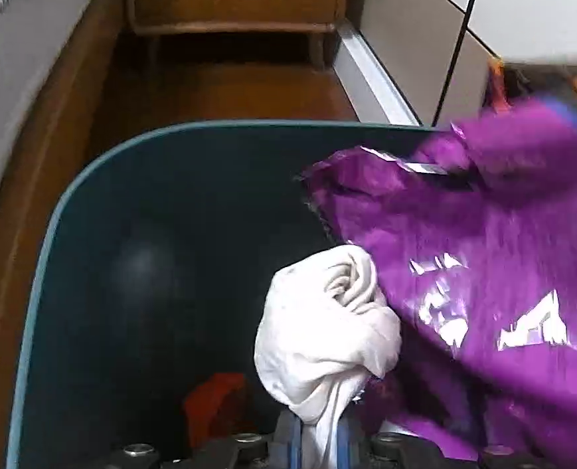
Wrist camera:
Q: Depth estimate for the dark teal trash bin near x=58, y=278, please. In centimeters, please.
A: 14.1 centimeters
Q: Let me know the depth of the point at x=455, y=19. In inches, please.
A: 24.9 inches
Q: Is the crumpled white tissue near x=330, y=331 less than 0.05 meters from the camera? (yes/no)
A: no
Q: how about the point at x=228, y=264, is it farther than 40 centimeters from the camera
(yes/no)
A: no
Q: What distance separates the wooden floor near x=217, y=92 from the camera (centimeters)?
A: 106.4 centimeters
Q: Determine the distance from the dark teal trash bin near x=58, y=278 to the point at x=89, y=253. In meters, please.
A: 0.028 meters
